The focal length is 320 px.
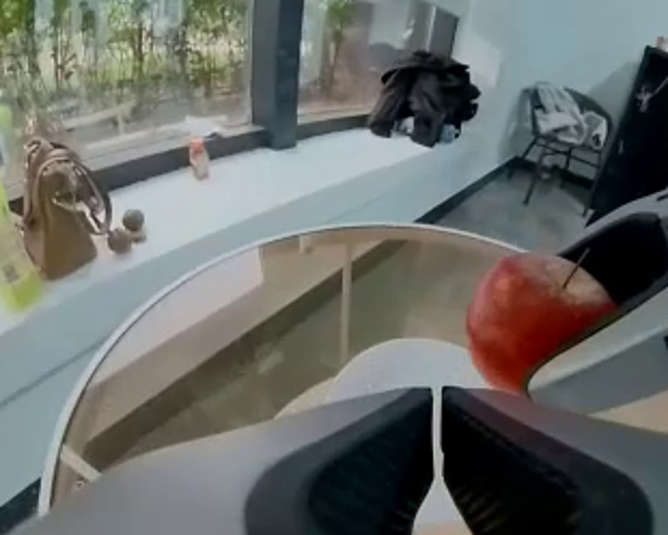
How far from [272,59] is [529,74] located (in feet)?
5.713

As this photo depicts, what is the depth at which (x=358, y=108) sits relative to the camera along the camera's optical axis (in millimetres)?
1279

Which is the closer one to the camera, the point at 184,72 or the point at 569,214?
the point at 184,72

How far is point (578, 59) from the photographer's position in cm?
160.9

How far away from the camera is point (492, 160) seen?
1.792 meters

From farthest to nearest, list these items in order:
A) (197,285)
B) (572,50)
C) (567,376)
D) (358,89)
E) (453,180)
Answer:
(572,50) > (453,180) > (358,89) > (197,285) > (567,376)

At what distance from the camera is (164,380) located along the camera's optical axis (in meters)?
0.314

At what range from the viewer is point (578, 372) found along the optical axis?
98mm

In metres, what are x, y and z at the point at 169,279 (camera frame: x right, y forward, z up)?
(-0.285, 0.572, -0.023)

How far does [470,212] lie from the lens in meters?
1.620

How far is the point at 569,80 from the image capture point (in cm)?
172.7

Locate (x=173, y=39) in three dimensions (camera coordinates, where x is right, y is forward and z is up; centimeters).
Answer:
(-44.5, 72.9, 55.3)

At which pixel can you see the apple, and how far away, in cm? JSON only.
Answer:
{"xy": [518, 316], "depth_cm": 13.5}

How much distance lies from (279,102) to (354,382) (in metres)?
0.839

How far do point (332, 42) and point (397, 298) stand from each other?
1.034 metres

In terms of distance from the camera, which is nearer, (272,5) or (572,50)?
(272,5)

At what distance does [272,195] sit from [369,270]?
336mm

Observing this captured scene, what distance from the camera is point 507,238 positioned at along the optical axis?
4.652 ft
